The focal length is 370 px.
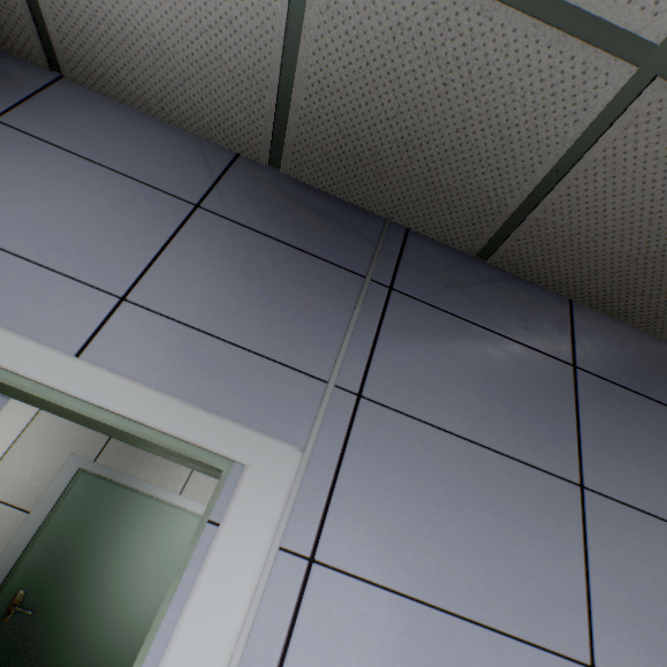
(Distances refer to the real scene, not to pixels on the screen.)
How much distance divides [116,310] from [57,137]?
2.73 ft

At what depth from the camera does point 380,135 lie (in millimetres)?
1396

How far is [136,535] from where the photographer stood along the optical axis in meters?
3.40

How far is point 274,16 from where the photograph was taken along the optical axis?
3.95 feet

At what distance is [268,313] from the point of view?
4.15ft

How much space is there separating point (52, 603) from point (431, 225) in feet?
13.8

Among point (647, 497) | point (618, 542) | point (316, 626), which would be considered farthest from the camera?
point (647, 497)

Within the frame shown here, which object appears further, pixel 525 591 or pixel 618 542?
pixel 618 542

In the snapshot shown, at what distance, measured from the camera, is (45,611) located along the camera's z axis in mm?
2970

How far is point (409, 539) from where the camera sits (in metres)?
1.02

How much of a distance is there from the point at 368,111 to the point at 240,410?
1126mm

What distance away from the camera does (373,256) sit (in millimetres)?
1513

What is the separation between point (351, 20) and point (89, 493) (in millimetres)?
4191

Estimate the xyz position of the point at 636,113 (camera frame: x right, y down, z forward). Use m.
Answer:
(0.89, -0.65, 1.14)

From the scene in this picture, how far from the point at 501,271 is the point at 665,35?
33.8 inches

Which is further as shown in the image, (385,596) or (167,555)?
(167,555)

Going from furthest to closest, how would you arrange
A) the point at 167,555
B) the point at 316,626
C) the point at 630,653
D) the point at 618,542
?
the point at 167,555 > the point at 618,542 > the point at 630,653 > the point at 316,626

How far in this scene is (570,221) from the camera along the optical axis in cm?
145

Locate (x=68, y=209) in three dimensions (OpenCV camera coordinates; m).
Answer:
(-0.92, -0.43, 1.26)

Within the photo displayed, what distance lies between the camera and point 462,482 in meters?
1.15

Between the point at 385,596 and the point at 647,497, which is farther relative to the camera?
the point at 647,497

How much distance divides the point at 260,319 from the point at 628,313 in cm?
163

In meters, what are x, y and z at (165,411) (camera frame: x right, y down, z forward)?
(-0.47, 0.22, 1.00)
